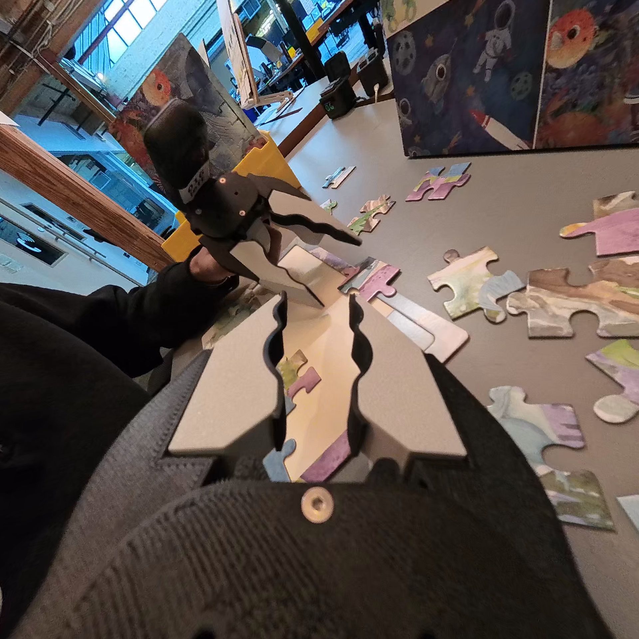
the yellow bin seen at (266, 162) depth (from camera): 47.2 centimetres.
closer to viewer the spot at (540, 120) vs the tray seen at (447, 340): The tray seen at (447, 340).
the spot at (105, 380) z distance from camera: 31.5 centimetres.
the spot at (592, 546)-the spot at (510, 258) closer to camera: The spot at (592, 546).
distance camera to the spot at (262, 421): 6.9 centimetres.
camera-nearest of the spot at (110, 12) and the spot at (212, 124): The spot at (212, 124).
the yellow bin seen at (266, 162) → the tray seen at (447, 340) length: 45.3 centimetres.
